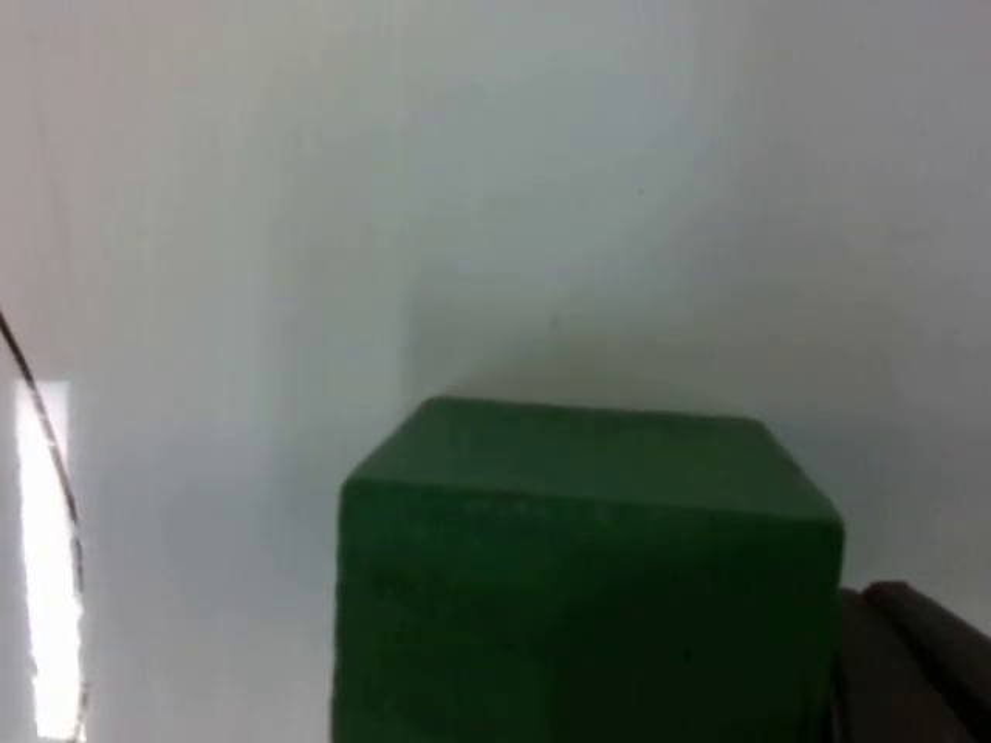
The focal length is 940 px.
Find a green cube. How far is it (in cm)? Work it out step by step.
Position in the image: (562, 573)
Endpoints: (339, 570), (838, 570)
Apparent span = 838 − 339 = 499 px
Physical span ≈ 5.0 cm
Distance from the camera = focal length × physical span ÷ apparent span = 940 × 5.0 ÷ 499 = 9.4 cm
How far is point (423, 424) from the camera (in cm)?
12.4
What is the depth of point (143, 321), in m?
0.151
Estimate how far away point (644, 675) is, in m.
0.094
